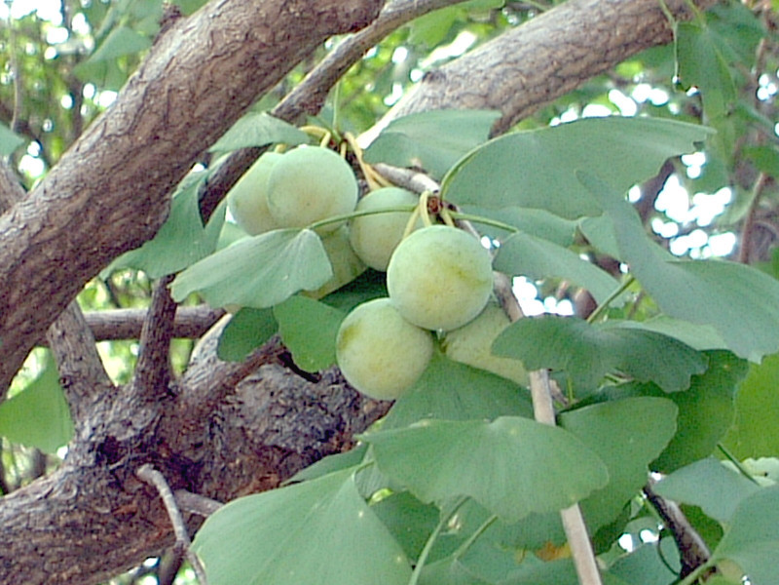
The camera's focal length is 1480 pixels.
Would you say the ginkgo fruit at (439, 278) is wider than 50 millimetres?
no

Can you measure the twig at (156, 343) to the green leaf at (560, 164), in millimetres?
approximately 153 millimetres

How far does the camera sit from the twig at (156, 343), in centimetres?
approximately 44.0 centimetres

